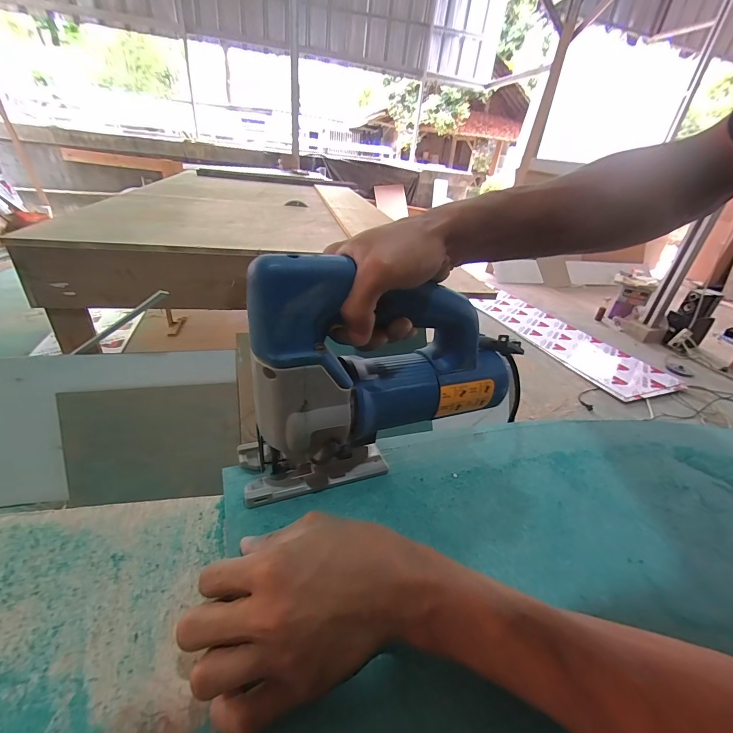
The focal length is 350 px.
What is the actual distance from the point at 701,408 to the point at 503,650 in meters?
2.580

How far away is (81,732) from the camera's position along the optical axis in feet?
0.605

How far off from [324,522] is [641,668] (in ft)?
0.606

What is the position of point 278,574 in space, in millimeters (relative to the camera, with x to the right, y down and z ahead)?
(-48, 114, 193)

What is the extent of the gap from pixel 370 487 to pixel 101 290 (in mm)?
1034

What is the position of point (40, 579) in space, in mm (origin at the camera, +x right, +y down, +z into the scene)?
(-224, 146, 243)

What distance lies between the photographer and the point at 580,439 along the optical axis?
1.392 ft

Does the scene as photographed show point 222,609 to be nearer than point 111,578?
Yes

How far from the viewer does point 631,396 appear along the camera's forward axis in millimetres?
2041

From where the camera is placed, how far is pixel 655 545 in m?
0.311

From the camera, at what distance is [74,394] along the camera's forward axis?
101.8 cm

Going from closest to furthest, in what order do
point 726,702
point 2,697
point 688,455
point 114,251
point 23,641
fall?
1. point 726,702
2. point 2,697
3. point 23,641
4. point 688,455
5. point 114,251

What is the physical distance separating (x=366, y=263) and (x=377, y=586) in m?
0.199

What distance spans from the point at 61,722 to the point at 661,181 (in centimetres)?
55.5

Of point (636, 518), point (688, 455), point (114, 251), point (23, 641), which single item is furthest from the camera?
point (114, 251)

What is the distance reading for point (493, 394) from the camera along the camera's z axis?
13.92 inches

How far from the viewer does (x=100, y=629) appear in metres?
0.223

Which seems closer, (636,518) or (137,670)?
(137,670)

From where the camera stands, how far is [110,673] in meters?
0.205

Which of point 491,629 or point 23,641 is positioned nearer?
point 491,629

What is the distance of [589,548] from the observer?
11.92 inches

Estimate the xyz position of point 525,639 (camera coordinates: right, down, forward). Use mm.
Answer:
(84, 145, 187)

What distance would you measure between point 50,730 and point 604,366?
2.885 meters
